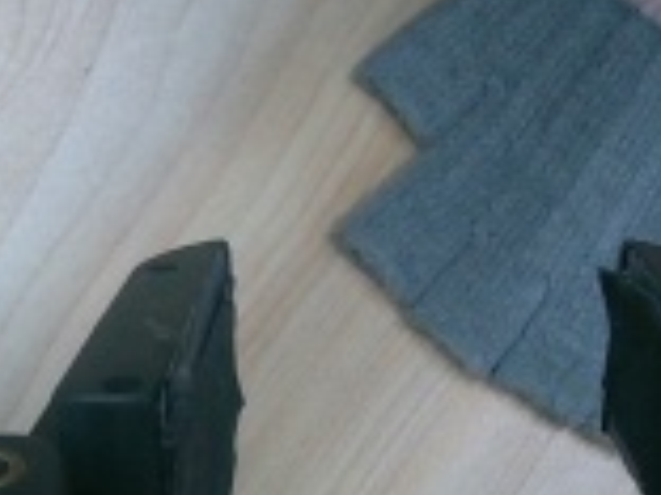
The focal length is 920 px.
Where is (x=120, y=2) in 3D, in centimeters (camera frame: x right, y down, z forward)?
(-5.1, -5.9, 23.3)

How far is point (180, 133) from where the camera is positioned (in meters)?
0.224

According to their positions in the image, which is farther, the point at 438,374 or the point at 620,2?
the point at 620,2

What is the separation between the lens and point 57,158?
0.718 feet

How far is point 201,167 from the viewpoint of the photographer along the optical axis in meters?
0.222

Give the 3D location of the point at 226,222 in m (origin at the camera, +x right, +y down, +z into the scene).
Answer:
(-0.024, -0.006, 0.219)

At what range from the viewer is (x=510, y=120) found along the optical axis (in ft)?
0.749

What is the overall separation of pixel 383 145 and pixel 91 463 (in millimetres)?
161

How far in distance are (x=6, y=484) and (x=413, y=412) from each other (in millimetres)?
145

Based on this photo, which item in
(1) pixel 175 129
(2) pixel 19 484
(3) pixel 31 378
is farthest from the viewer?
(1) pixel 175 129

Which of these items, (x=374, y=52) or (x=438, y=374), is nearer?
(x=438, y=374)

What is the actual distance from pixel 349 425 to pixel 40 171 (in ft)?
0.303

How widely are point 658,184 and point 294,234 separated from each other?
9.2 cm

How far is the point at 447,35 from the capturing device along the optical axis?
23.5 cm

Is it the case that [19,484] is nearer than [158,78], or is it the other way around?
[19,484]

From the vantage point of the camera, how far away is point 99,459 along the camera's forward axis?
0.257ft

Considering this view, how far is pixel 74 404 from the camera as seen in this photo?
7.8 cm

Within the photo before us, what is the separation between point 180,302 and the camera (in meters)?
0.096

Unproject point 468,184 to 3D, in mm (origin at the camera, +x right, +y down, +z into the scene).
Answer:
(33, -15, 222)

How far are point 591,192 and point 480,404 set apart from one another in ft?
0.195

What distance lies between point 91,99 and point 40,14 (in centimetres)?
2.5

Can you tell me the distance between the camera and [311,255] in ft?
0.717

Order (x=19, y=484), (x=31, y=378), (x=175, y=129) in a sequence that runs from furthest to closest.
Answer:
1. (x=175, y=129)
2. (x=31, y=378)
3. (x=19, y=484)
